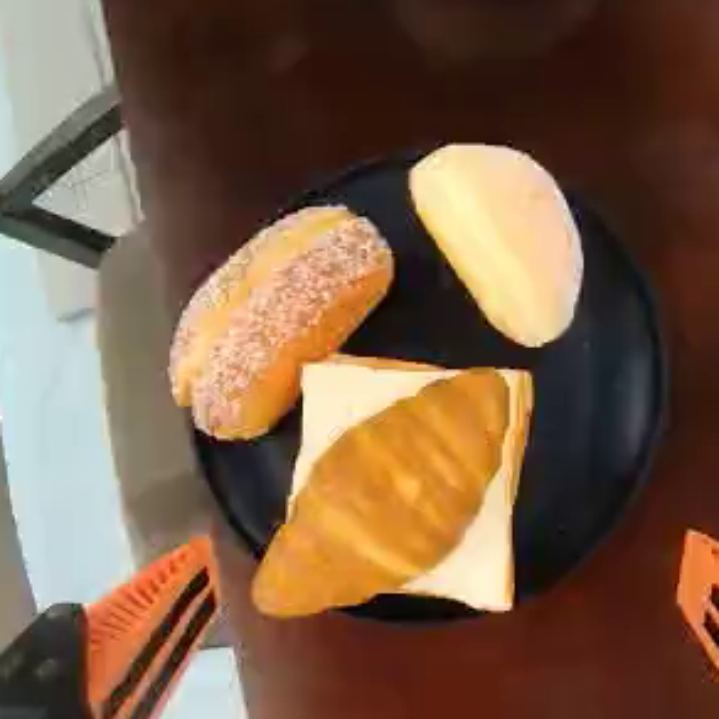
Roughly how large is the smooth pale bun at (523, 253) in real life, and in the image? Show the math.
Physical size ~ 10.2 cm
Opposite edges: (451, 146), (569, 322)
Apparent size = sqrt((569 - 451)**2 + (322 - 146)**2) = 212 px
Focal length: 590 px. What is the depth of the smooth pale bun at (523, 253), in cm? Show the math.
Depth = focal length * physical size / apparent size = 590 * 10.2 / 212 = 28.4 cm
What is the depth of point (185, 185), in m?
0.374
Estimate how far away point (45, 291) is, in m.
1.240
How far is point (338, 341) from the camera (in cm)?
30.4
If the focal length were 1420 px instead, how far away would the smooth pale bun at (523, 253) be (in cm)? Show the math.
Depth = focal length * physical size / apparent size = 1420 * 10.2 / 212 = 68.3 cm
